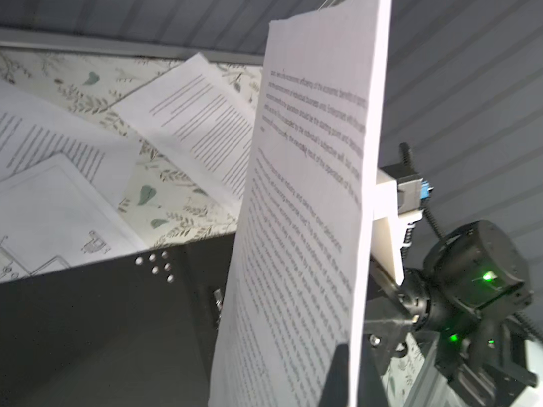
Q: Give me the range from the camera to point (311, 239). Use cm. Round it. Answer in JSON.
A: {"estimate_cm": 11}
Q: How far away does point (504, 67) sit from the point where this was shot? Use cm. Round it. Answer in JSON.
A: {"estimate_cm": 50}
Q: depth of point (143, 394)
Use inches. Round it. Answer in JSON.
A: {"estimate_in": 16}
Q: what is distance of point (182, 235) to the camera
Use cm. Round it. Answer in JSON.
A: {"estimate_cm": 51}
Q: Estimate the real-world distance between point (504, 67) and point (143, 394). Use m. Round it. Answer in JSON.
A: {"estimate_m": 0.68}
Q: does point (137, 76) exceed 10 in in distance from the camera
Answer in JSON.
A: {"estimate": true}
